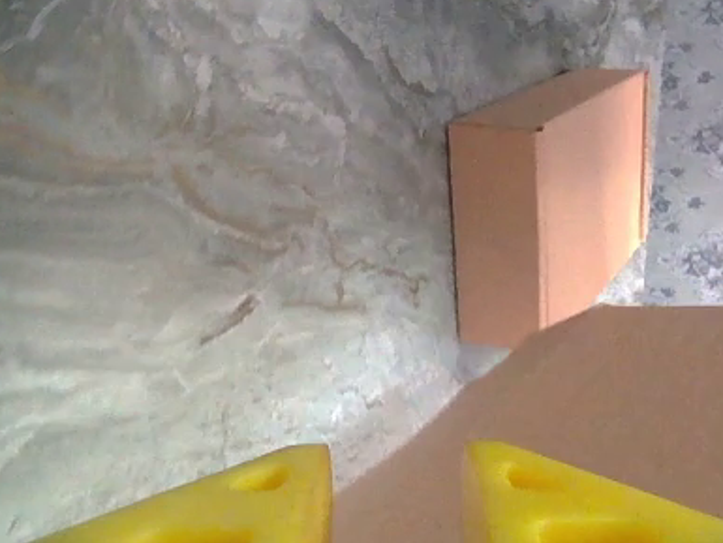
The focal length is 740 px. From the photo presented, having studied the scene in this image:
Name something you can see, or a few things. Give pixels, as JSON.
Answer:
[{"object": "cardboard panel", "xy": [693, 449]}]

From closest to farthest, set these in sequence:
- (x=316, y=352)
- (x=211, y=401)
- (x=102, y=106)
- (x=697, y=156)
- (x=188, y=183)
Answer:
1. (x=102, y=106)
2. (x=188, y=183)
3. (x=211, y=401)
4. (x=316, y=352)
5. (x=697, y=156)

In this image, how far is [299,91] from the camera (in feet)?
0.75

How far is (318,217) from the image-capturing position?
246mm

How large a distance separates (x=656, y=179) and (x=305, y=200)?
54.3 cm

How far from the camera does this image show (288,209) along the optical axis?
23.4 centimetres

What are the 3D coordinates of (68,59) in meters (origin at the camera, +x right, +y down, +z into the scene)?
(-0.066, -0.048, 0.165)

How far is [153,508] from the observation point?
75 millimetres

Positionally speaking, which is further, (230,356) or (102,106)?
(230,356)

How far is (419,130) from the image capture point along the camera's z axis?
289 millimetres

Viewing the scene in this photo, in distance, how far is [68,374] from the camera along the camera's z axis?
0.18m

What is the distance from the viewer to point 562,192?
1.022 ft

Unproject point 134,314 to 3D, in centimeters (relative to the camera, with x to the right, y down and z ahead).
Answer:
(-5.8, 1.1, 19.2)

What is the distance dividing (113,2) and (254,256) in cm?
8.4

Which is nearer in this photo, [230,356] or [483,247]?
[230,356]

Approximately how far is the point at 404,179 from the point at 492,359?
0.13 metres

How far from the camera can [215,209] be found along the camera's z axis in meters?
0.21

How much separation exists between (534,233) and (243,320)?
0.13 metres
